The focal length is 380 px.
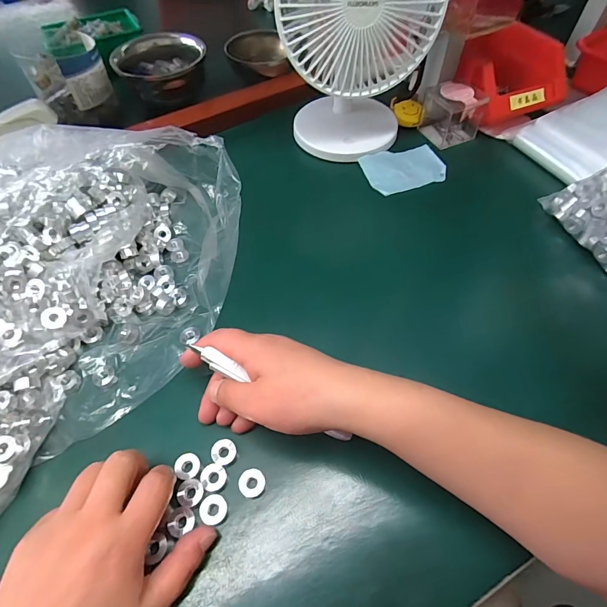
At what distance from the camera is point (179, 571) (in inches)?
9.13

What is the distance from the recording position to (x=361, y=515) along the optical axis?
0.858ft

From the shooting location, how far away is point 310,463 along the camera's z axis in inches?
11.01

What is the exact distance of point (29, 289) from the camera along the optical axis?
12.83 inches

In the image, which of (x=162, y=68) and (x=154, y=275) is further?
(x=162, y=68)

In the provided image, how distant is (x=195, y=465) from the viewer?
0.28 m

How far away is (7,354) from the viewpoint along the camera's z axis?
0.984ft

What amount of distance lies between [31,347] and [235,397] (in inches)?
7.32

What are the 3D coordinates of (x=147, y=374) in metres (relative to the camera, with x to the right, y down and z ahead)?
(-0.132, 0.060, 0.324)

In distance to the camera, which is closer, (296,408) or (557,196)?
(296,408)

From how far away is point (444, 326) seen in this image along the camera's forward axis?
63.6 cm

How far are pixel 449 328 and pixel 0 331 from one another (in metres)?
0.58

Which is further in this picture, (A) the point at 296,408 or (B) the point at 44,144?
(B) the point at 44,144

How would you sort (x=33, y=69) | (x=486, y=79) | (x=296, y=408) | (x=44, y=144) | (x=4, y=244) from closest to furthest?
(x=296, y=408) < (x=4, y=244) < (x=44, y=144) < (x=486, y=79) < (x=33, y=69)

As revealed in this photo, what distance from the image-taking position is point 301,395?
0.766 ft

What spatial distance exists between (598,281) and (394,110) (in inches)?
12.71

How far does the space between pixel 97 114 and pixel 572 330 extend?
66.2 centimetres

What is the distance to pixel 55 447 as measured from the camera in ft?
0.95

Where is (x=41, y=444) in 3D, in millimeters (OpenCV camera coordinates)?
(-196, 105, 286)

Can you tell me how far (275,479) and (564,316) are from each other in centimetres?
37.2

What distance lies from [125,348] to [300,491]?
0.19 meters

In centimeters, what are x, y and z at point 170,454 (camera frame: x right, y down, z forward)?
(-9.8, 11.0, 28.0)

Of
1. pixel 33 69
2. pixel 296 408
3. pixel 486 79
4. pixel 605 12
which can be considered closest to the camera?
pixel 296 408
